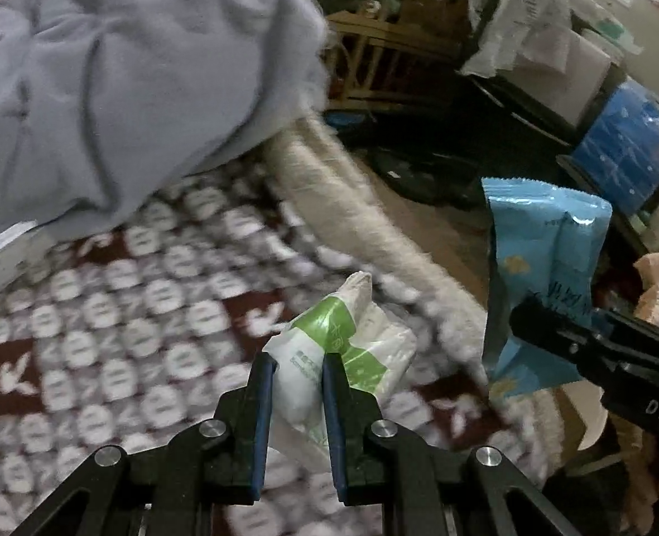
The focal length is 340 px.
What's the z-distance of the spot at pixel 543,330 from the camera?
About 13.5 cm.
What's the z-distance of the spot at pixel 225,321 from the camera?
About 22.7 cm.
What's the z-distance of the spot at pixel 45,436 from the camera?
About 14.3 cm.
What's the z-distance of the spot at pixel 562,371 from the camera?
About 15.7 cm.
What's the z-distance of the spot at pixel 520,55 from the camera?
About 84.3 cm.
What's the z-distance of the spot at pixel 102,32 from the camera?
About 16.7 cm.
